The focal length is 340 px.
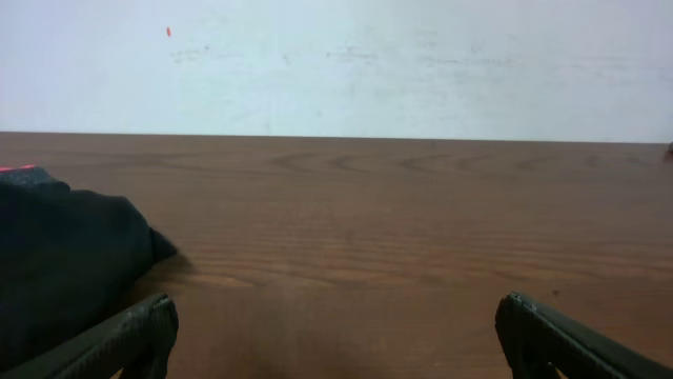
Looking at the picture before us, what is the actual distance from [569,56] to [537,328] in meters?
0.64

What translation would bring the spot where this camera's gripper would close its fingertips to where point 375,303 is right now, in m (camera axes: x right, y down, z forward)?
(0.034, 0.068, 0.211)

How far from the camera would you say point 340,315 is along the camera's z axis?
0.29 metres

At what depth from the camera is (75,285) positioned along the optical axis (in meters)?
0.21

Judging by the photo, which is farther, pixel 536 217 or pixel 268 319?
pixel 536 217

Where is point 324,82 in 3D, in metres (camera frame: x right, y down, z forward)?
(-0.024, -0.176, 0.558)

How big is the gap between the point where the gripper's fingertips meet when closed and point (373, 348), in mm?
197

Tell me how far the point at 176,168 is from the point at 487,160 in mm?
491

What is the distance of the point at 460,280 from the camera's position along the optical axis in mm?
336

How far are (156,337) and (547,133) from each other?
0.72 metres

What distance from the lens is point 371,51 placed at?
538 millimetres

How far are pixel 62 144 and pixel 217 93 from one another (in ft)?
0.85

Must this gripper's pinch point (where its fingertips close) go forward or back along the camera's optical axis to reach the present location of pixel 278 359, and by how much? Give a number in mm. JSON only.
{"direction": "forward", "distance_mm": 161}

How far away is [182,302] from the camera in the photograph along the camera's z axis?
29.5 cm

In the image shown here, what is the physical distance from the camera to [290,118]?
1.922 feet

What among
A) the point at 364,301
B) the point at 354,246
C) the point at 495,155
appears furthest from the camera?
the point at 495,155

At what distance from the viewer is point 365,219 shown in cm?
41.4

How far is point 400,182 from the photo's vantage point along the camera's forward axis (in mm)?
493

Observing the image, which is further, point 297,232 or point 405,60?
point 405,60

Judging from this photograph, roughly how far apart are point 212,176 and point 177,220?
0.342 feet

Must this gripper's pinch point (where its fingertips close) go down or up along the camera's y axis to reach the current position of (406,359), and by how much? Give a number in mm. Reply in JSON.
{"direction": "down", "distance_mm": 96}

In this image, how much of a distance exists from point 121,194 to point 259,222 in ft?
0.62

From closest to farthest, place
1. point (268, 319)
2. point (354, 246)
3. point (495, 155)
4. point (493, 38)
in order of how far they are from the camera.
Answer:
point (268, 319) < point (354, 246) < point (493, 38) < point (495, 155)

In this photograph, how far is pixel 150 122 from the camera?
581 mm

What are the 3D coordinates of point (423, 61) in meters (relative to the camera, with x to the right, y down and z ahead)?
(0.136, -0.208, 0.550)

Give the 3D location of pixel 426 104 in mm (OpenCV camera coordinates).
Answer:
(151, -148, 588)

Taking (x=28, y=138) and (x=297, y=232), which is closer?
(x=297, y=232)
